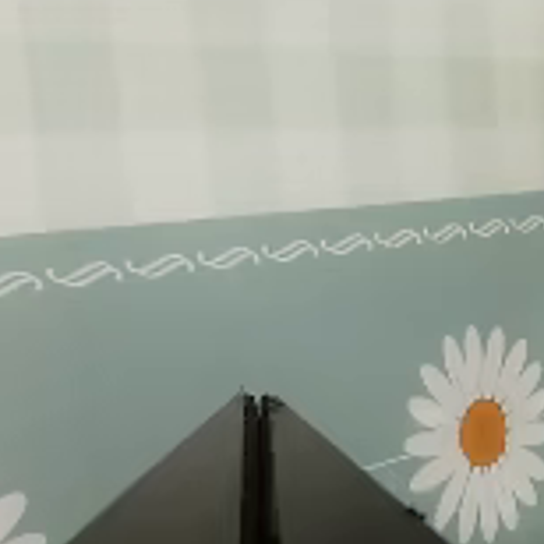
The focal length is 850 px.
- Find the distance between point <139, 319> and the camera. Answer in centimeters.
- 36.3 centimeters or so.
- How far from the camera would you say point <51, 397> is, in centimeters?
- Somewhere near 34.0 centimeters.
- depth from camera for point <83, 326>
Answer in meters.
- Its depth is about 0.349 meters.
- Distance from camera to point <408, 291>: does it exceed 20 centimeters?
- Yes.
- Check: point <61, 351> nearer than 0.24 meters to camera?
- No.
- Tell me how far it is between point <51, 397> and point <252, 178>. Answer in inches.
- Best guess: 5.4 inches.
